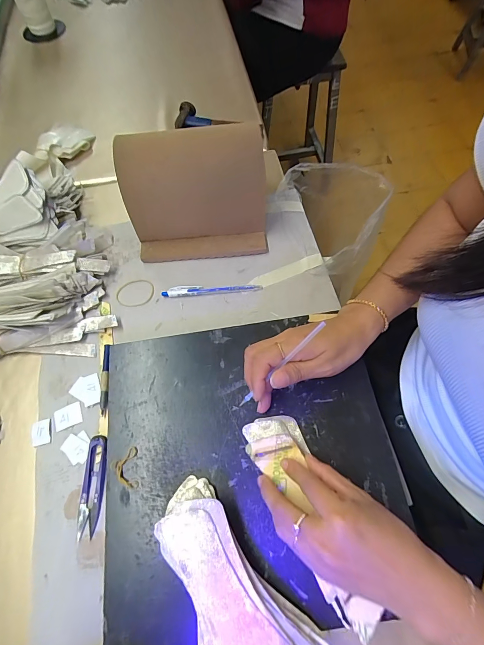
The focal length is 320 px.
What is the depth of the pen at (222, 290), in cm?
44.8
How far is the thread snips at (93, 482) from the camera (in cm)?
35.7
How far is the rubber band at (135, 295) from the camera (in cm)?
45.9
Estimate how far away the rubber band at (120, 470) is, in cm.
34.3
